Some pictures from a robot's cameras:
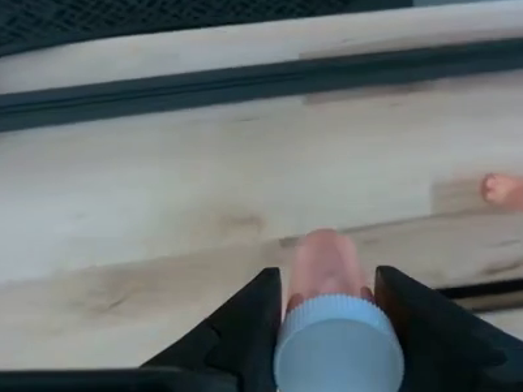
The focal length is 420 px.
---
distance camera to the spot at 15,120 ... 0.26 m
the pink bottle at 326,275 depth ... 0.10 m
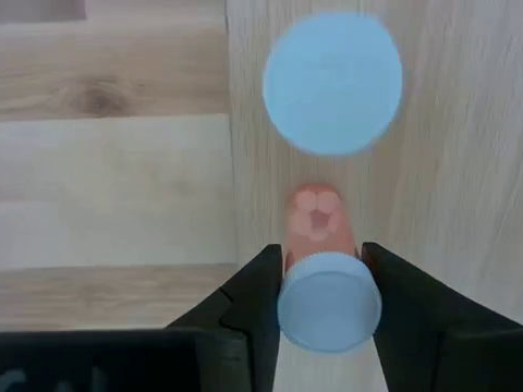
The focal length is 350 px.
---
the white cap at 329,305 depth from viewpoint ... 0.08 m
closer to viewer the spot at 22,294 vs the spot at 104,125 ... the spot at 104,125
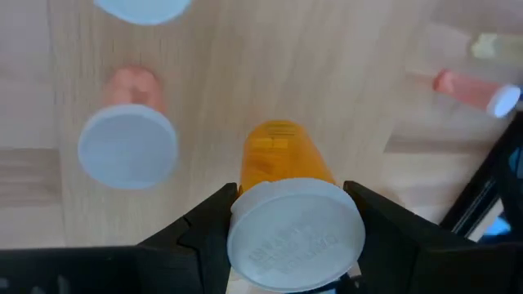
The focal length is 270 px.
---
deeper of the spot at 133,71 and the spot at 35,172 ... the spot at 35,172
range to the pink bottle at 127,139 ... 0.07 m
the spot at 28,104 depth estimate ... 0.15 m
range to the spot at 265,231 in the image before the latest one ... 0.14 m
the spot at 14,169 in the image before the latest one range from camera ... 0.20 m
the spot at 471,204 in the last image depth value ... 0.41 m
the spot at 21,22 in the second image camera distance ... 0.17 m
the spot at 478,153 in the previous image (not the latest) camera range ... 0.12 m
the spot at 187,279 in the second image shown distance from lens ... 0.22 m
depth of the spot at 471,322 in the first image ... 0.07 m
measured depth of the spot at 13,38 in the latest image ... 0.13 m
